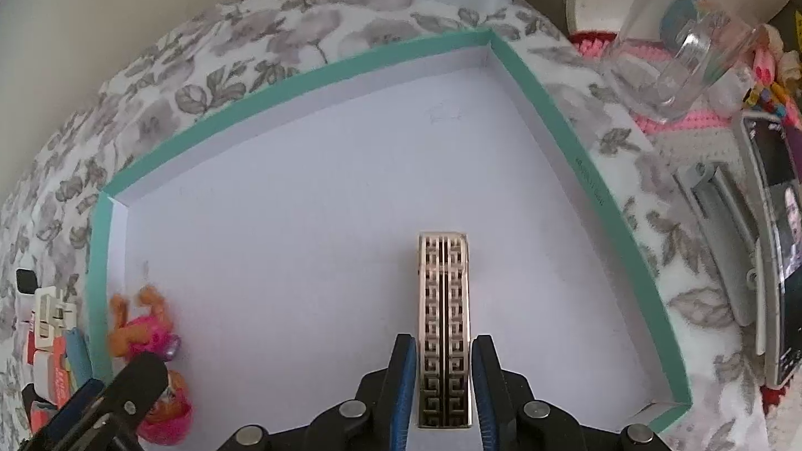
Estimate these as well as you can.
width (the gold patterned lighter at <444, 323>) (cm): 2.0
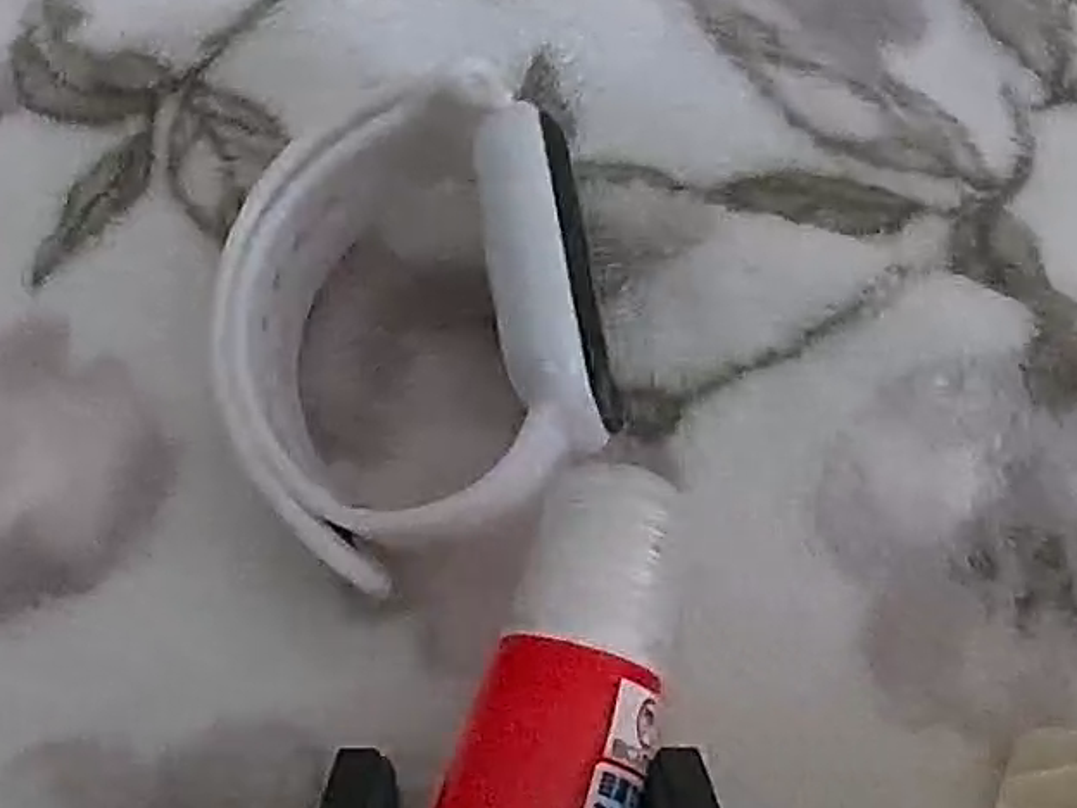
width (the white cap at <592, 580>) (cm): 1.5
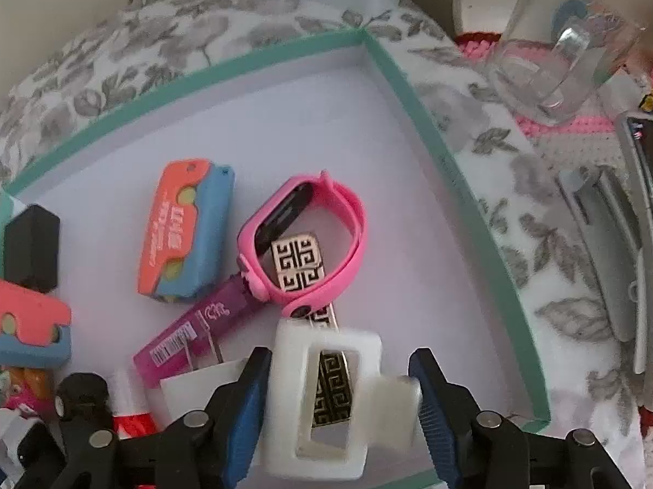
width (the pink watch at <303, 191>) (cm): 6.1
